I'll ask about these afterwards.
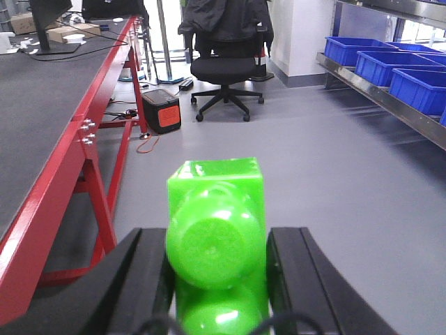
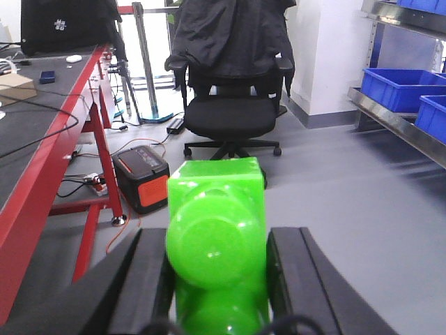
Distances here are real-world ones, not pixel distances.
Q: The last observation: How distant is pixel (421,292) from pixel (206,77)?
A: They're about 1.47 m apart.
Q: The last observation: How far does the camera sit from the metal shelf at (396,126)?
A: Somewhere near 1.85 m.
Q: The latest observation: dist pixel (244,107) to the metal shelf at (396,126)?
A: Straight line: 0.82 m.
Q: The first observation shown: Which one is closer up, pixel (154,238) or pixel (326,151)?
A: Pixel (154,238) is nearer the lens.
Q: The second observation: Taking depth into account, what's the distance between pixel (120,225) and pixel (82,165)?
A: 0.70 m or so.
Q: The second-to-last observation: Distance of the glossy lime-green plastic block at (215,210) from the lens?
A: The glossy lime-green plastic block at (215,210) sits about 0.09 m away.
